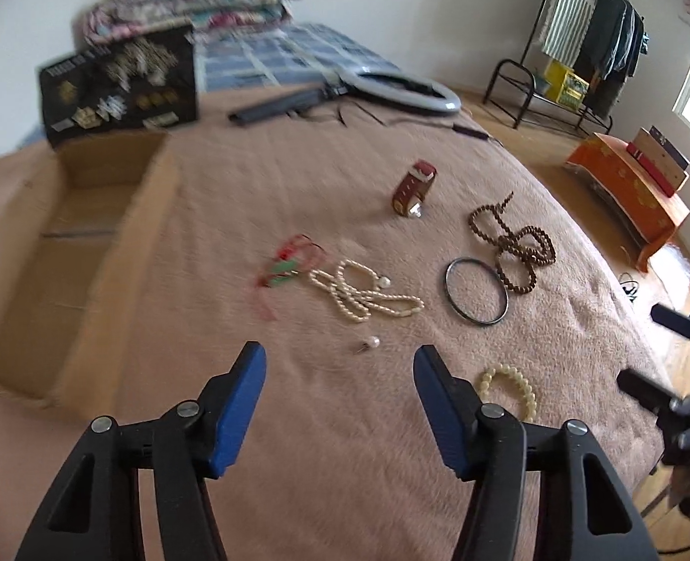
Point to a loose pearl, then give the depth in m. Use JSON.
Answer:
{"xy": [375, 341], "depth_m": 0.213}

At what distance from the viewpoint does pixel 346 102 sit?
455 millimetres

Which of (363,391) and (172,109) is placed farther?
(172,109)

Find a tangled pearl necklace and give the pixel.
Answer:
[366, 295]

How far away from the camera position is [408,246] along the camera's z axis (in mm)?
278

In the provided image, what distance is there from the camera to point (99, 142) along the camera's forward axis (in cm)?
22.3

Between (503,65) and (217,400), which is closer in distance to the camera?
(217,400)

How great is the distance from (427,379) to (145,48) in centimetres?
45.6

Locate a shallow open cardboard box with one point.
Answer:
[55, 260]

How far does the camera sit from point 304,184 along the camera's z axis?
0.307 m

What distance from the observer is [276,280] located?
0.768 feet

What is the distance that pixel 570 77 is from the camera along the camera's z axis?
1.282 m

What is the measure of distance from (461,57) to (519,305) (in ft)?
6.546

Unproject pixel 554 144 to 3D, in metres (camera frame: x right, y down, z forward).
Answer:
(1.369, -0.865, 1.524)

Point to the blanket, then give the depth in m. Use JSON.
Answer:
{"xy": [336, 481], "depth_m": 0.159}

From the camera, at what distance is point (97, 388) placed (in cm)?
12.9

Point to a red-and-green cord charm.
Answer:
(291, 265)

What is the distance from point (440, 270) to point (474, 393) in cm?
19.7

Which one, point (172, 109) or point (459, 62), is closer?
point (172, 109)

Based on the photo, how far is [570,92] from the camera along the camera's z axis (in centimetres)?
138.1

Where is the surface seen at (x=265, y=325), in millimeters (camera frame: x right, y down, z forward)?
(-56, 32, 211)

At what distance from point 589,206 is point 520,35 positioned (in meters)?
1.368
